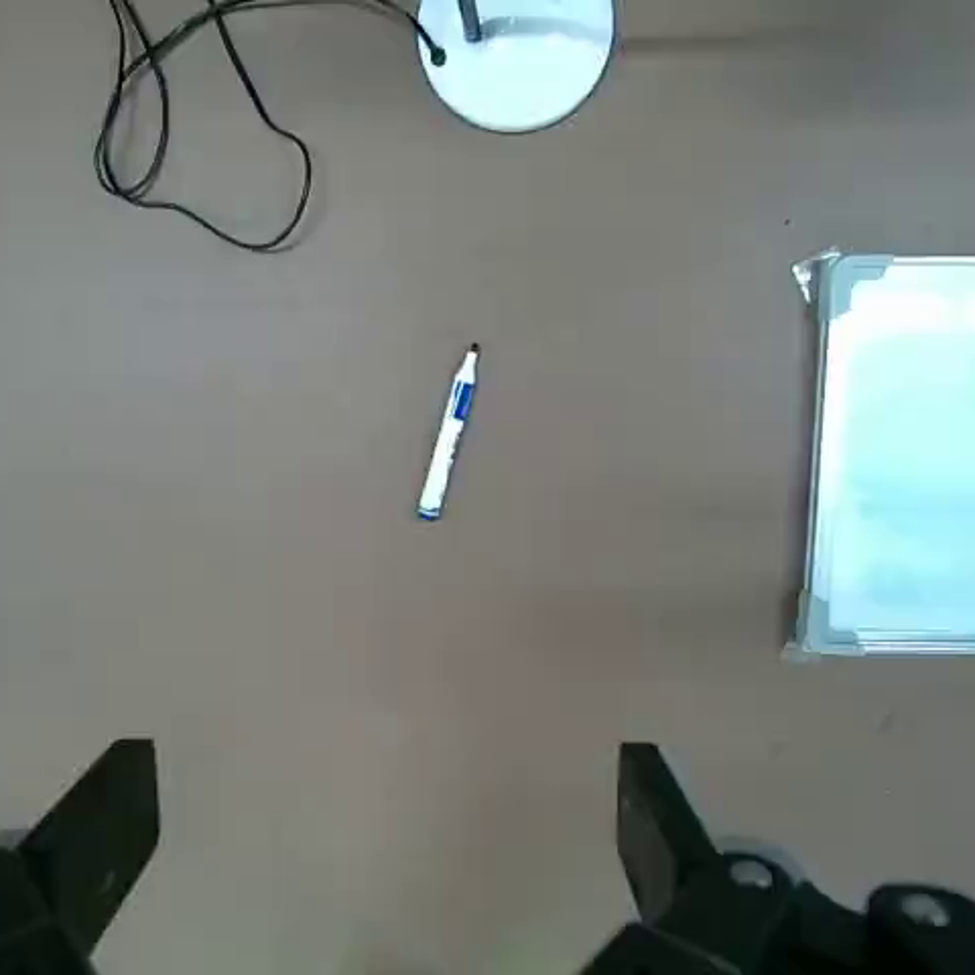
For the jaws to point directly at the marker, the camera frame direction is up.
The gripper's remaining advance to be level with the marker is 0.447 m.
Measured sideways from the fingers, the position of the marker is 0.011 m to the right.
